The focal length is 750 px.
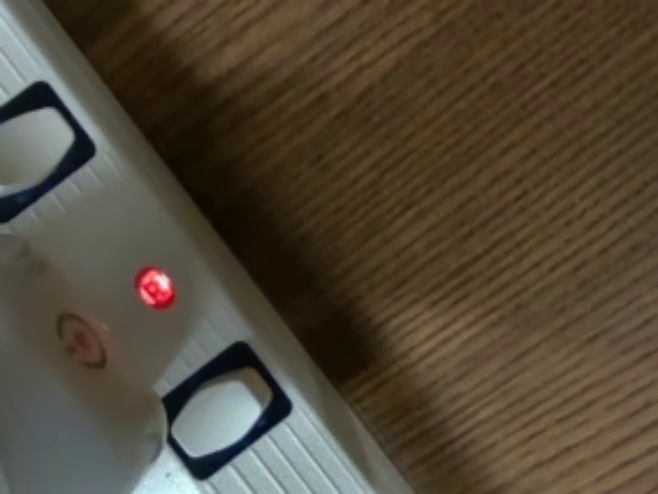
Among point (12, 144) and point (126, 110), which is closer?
point (12, 144)

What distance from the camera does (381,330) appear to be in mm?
143

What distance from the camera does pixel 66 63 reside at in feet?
0.41

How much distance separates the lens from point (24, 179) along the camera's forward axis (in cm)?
11.9

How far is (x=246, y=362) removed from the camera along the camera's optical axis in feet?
0.41

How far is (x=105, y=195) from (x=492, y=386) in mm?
79

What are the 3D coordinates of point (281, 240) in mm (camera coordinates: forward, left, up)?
(141, 9, 1)

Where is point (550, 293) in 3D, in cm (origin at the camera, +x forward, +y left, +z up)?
(13.8, -4.0, -0.8)

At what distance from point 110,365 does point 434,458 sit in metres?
0.07

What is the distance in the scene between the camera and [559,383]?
141 mm

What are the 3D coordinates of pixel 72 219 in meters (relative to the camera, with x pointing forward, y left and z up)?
(0.122, 0.042, 0.005)

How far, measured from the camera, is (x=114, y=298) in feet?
0.40

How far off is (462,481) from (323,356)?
37 millimetres

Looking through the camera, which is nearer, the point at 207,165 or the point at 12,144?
the point at 12,144

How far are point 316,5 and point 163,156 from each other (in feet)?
0.13

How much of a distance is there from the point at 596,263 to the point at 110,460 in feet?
0.29

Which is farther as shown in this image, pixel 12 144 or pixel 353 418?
pixel 353 418

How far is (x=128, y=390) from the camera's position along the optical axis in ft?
0.35

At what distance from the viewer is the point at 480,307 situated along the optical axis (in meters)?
0.14

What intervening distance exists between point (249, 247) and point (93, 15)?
52 millimetres

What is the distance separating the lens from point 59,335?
0.324 feet
